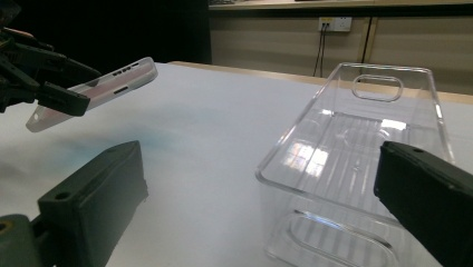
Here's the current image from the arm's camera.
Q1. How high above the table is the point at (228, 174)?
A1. 0.0 inches

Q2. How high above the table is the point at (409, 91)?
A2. 1.7 inches

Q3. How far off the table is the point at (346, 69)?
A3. 2.5 inches

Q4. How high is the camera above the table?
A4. 6.7 inches

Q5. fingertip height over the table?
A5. 4.2 inches

